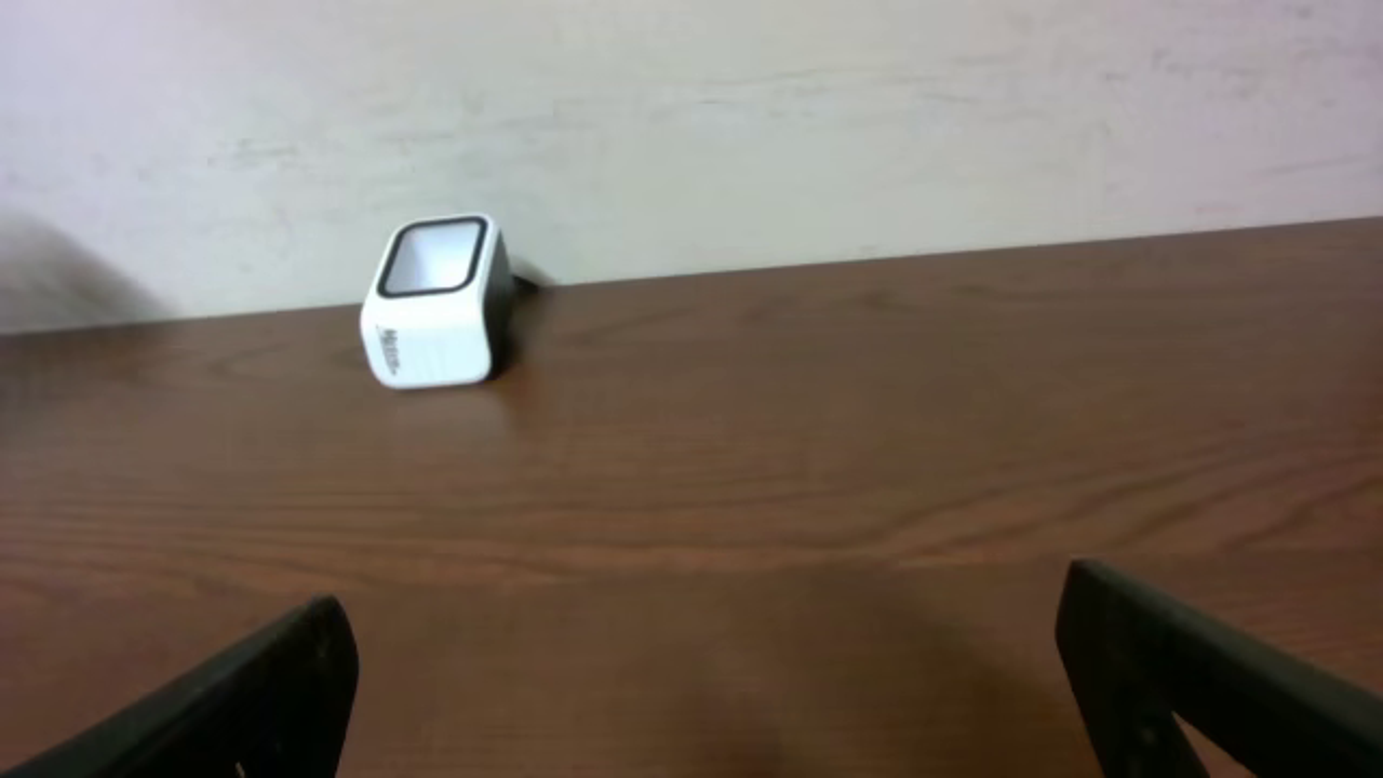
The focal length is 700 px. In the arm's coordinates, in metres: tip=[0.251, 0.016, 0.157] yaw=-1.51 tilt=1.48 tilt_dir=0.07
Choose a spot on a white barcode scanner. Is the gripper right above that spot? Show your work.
White barcode scanner: at (439, 301)
Going straight down, the gripper lands: below the image
Gap right in the image ≈ -0.176 m
Gap up in the image ≈ 0.369 m
Image right, in the arm's axes = (cos(yaw), sin(yaw)) = (cos(-1.51), sin(-1.51)) = (0.061, -0.998)
Image up, in the arm's axes = (-sin(yaw), cos(yaw)) = (0.998, 0.061)
Move = gap right · image right + gap up · image up = -0.176 · (0.061, -0.998) + 0.369 · (0.998, 0.061) = (0.358, 0.198) m
Goal = tip + move = (0.251, 0.016) + (0.358, 0.198) = (0.609, 0.214) m
Length of the move = √(0.358² + 0.198²) = 0.409 m
Lined up (within 0.02 m)? 0.409 ≥ 0.02, so no
